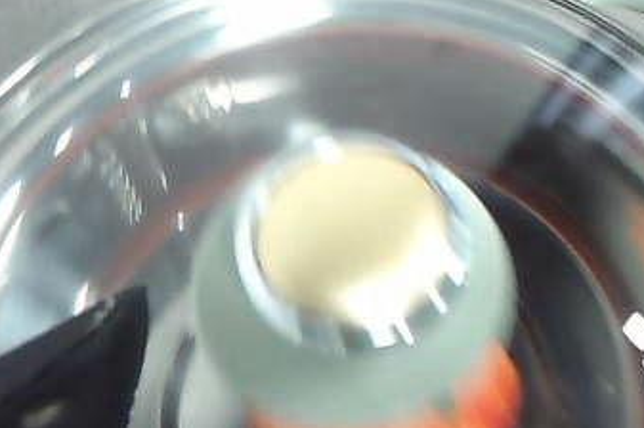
(1) Were the lid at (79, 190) moved across to the gripper's other side, would it appear right of the gripper in the image?
Solution: Yes.
(2) To tow the lid toward the nearer side edge of the picture, do you pull it left?
Solution: Yes.
